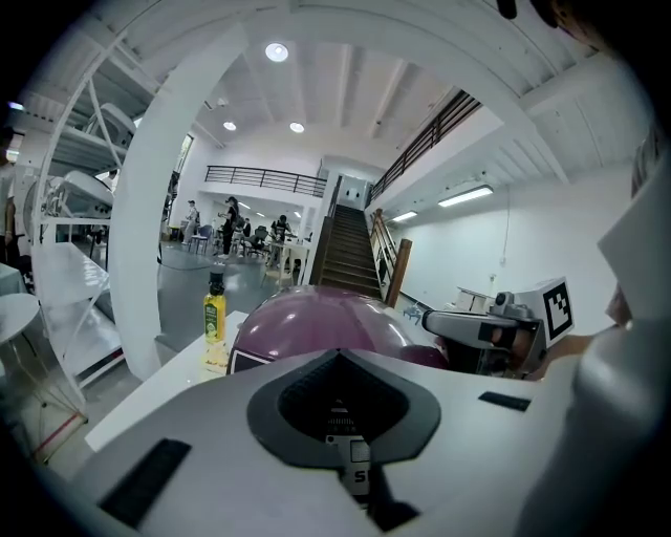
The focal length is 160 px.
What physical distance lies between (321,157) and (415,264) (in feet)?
18.710

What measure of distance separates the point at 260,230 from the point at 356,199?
448.6cm

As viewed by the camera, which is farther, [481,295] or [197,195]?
[197,195]

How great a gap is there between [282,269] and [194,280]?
4.894 ft

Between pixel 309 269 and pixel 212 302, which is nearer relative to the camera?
pixel 212 302

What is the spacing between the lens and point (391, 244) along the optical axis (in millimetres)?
3183

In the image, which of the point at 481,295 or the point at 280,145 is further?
the point at 280,145

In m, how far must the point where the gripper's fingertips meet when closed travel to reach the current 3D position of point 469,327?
0.138

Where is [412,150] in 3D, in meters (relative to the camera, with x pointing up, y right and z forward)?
(2.846, 1.832, 2.988)

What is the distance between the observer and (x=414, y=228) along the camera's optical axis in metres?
4.528

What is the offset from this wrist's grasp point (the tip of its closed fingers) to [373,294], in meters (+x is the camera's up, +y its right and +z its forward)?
(-0.397, 0.738, 2.863)

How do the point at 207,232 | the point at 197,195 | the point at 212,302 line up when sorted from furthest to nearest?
the point at 197,195
the point at 207,232
the point at 212,302

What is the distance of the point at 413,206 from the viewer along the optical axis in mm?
4064

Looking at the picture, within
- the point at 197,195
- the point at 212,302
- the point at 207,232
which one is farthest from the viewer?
the point at 197,195

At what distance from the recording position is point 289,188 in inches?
233.07

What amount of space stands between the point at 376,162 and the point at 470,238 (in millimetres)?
5430

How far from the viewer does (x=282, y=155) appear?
5.671 metres

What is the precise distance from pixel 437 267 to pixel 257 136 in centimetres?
839.9

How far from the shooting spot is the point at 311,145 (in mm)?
5652

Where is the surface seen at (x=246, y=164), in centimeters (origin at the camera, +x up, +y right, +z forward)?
(464.8, -382.2, 560.2)

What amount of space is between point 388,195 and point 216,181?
7.081 metres

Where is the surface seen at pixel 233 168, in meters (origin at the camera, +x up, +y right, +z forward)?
(4.469, -4.418, 5.487)

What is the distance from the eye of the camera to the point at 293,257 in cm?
251.8

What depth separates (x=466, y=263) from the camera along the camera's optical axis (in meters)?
2.483

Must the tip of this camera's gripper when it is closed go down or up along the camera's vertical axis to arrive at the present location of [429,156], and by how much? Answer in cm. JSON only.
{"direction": "up", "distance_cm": 192.8}

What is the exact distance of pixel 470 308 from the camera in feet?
5.791

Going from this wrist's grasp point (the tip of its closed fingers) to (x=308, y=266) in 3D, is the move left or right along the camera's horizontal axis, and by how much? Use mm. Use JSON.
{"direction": "left", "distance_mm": 418}
